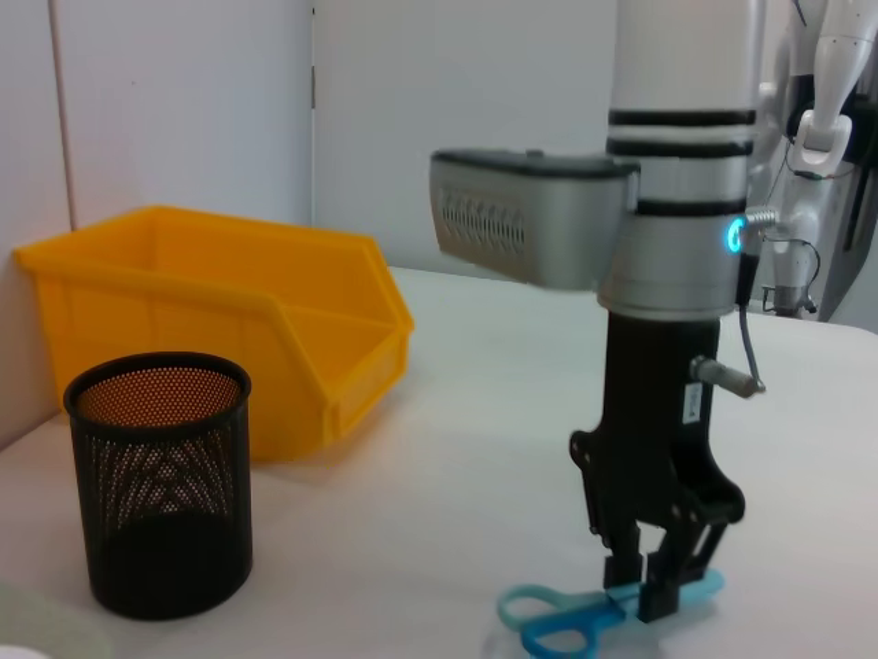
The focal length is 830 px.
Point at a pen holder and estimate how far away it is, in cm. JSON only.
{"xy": [144, 459], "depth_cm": 36.7}
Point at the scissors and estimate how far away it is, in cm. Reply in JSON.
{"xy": [586, 614], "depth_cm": 40.7}
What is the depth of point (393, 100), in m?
0.895
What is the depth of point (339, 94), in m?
0.908
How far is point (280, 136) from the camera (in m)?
0.859
